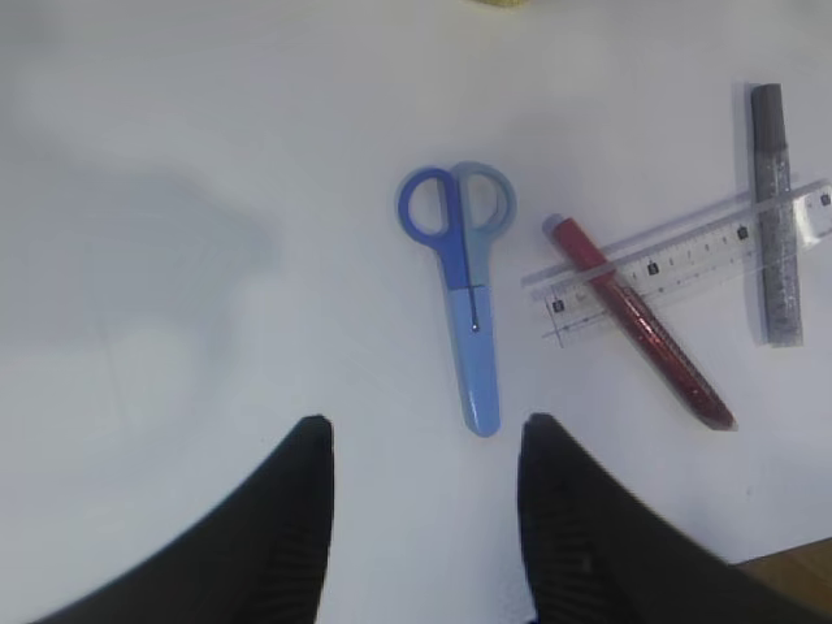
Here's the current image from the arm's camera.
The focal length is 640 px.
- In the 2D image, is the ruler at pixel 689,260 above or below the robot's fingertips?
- above
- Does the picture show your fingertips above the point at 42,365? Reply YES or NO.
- NO
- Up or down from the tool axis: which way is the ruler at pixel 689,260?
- down
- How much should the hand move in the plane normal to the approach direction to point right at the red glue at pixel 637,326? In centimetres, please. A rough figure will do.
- 10 cm to the right, 5 cm down
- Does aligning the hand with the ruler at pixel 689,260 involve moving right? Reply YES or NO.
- YES
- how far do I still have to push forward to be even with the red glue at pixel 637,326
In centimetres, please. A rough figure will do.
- approx. 17 cm
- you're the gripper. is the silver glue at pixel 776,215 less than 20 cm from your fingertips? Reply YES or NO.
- NO
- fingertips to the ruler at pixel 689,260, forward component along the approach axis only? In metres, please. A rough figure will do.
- approx. 0.19 m
